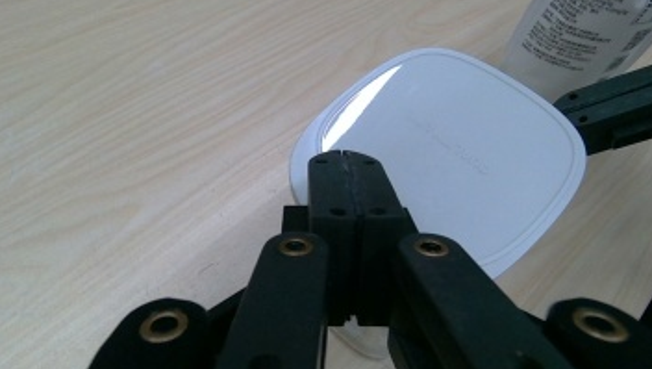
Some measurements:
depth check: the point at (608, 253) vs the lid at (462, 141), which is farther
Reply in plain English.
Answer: That's the point at (608, 253).
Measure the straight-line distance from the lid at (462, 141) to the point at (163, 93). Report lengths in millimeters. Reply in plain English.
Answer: 235 mm or so.
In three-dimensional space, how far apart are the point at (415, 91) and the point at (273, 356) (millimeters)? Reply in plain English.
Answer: Estimated: 101 mm.
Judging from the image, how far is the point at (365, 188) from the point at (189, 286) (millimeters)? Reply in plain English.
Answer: Roughly 150 mm.
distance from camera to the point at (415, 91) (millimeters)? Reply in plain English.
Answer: I'd estimate 131 mm.
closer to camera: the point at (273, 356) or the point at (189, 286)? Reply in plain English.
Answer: The point at (273, 356) is the nearer one.
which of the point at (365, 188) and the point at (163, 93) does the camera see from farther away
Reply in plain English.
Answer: Farther: the point at (163, 93)
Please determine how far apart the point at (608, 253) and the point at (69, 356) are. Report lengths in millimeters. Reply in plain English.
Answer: Looks like 306 mm.
